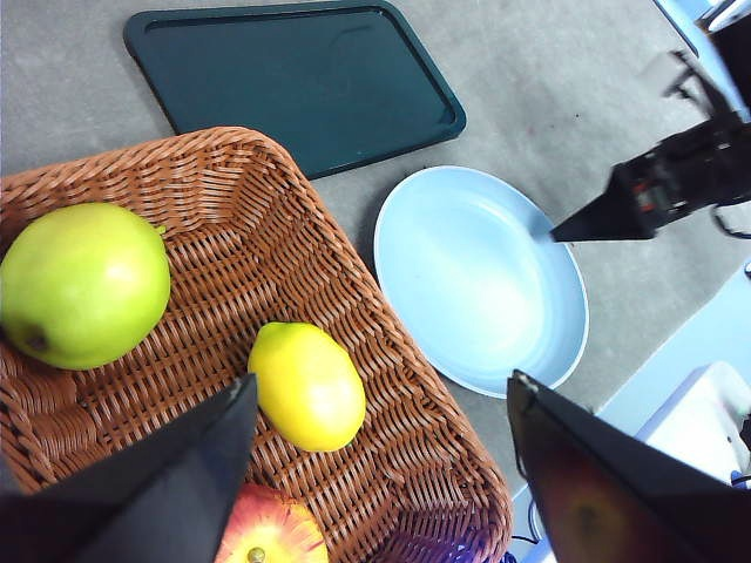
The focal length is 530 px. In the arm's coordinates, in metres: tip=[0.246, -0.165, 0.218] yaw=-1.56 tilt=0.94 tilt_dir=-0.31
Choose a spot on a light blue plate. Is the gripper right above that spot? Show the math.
Light blue plate: pixel (488, 296)
Spot straight below the gripper: (263, 481)
Error right in the picture ≈ 0.186 m
Error up in the picture ≈ 0.168 m
Picture right, in the arm's axes = (cos(yaw), sin(yaw)) = (cos(-1.56), sin(-1.56)) = (0.011, -1.000)
Picture up, in the arm's axes = (-sin(yaw), cos(yaw)) = (1.000, 0.011)
Move = error right × picture right + error up × picture up = 0.186 × (0.011, -1.000) + 0.168 × (1.000, 0.011) = (0.170, -0.184) m
Goal = tip + move = (0.246, -0.165) + (0.170, -0.184) = (0.416, -0.349) m
Length of the move = √(0.170² + (-0.184)²) = 0.251 m
Lined up (within 0.02 m)? 0.251 ≥ 0.02, so no
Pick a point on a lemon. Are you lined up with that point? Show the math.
Lemon: pixel (311, 393)
Spot straight below the gripper: (263, 481)
Error right in the picture ≈ 0.020 m
Error up in the picture ≈ 0.045 m
Picture right, in the arm's axes = (cos(yaw), sin(yaw)) = (cos(-1.56), sin(-1.56)) = (0.011, -1.000)
Picture up, in the arm's axes = (-sin(yaw), cos(yaw)) = (1.000, 0.011)
Move = error right × picture right + error up × picture up = 0.020 × (0.011, -1.000) + 0.045 × (1.000, 0.011) = (0.045, -0.020) m
Goal = tip + move = (0.246, -0.165) + (0.045, -0.020) = (0.291, -0.185) m
Length of the move = √(0.045² + (-0.020)²) = 0.049 m
Lined up (within 0.02 m)? 0.049 ≥ 0.02, so no
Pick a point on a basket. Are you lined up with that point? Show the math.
Basket: pixel (415, 492)
Spot straight below the gripper: (263, 481)
Error right in the picture ≈ 0.103 m
Error up in the picture ≈ 0.007 m (measured parallel to the ground, though from here the point appears below the landing spot)
Picture right, in the arm's axes = (cos(yaw), sin(yaw)) = (cos(-1.56), sin(-1.56)) = (0.011, -1.000)
Picture up, in the arm's axes = (-sin(yaw), cos(yaw)) = (1.000, 0.011)
Move = error right × picture right + error up × picture up = 0.103 × (0.011, -1.000) + 0.007 × (1.000, 0.011) = (0.008, -0.103) m
Goal = tip + move = (0.246, -0.165) + (0.008, -0.103) = (0.254, -0.268) m
Length of the move = √(0.008² + (-0.103)²) = 0.103 m
Lined up (within 0.02 m)? 0.103 ≥ 0.02, so no
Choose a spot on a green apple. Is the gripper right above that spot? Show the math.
Green apple: pixel (85, 275)
Spot straight below the gripper: (263, 481)
Error right in the picture ≈ -0.091 m
Error up in the picture ≈ 0.079 m
Picture right, in the arm's axes = (cos(yaw), sin(yaw)) = (cos(-1.56), sin(-1.56)) = (0.011, -1.000)
Picture up, in the arm's axes = (-sin(yaw), cos(yaw)) = (1.000, 0.011)
Move = error right × picture right + error up × picture up = -0.091 × (0.011, -1.000) + 0.079 × (1.000, 0.011) = (0.078, 0.092) m
Goal = tip + move = (0.246, -0.165) + (0.078, 0.092) = (0.324, -0.073) m
Length of the move = √(0.078² + 0.092²) = 0.121 m
Lined up (within 0.02 m)? 0.121 ≥ 0.02, so no
